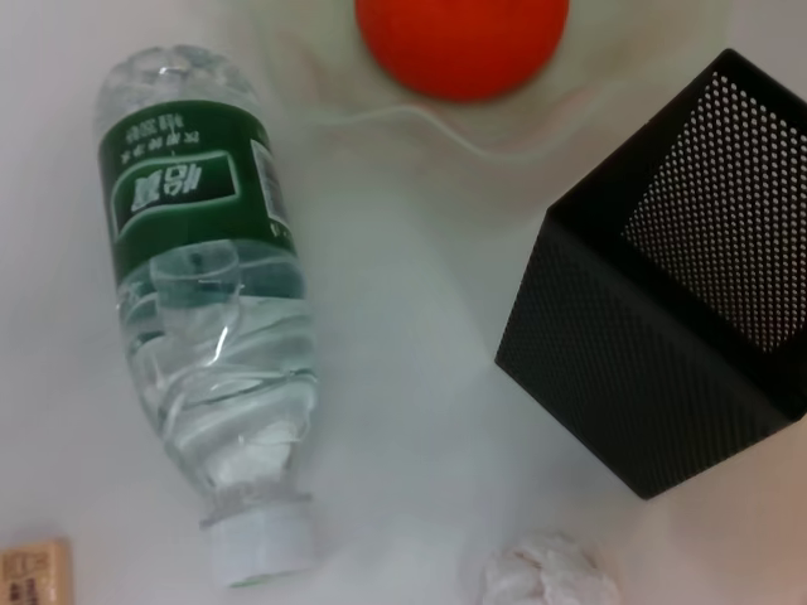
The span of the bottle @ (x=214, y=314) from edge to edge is 5.6 cm.
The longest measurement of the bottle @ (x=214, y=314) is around 17.8 cm.
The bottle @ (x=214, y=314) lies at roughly 22.8 cm from the camera.
